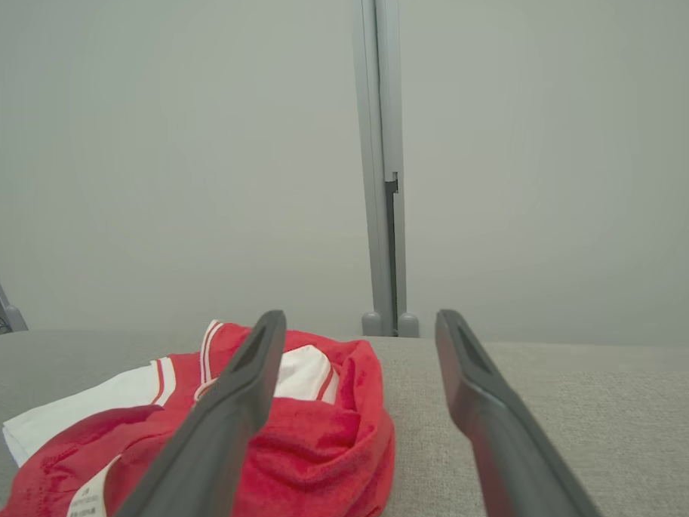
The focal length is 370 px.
Give me the depth of the spot at 637,90. A rough figure will do.
~501 millimetres
Report the depth value at the spot at 628,355. A rough figure will do.
~320 millimetres
What depth would a depth sensor at the camera report for the spot at 253,140? A rough figure will do.
~659 millimetres
the spot at 470,384 or the spot at 439,272 nearer to camera
the spot at 470,384
